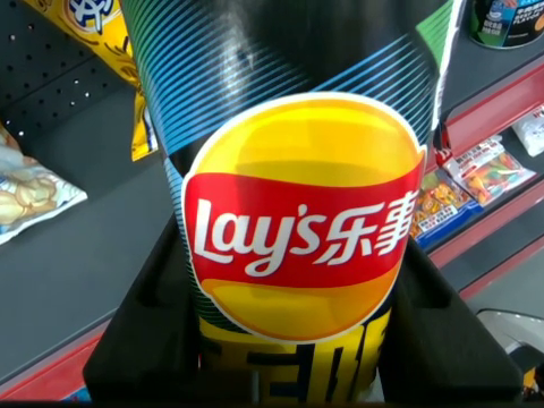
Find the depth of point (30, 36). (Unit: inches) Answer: Approximately 15.0 inches
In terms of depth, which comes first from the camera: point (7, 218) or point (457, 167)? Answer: Point (7, 218)
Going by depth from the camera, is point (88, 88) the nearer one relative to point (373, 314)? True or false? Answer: False
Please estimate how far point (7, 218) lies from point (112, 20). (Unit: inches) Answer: Approximately 8.3 inches
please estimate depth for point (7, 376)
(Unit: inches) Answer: Approximately 11.7 inches
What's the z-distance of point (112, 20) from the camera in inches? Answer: Approximately 12.9 inches
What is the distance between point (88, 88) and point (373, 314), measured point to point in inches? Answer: Approximately 18.9 inches
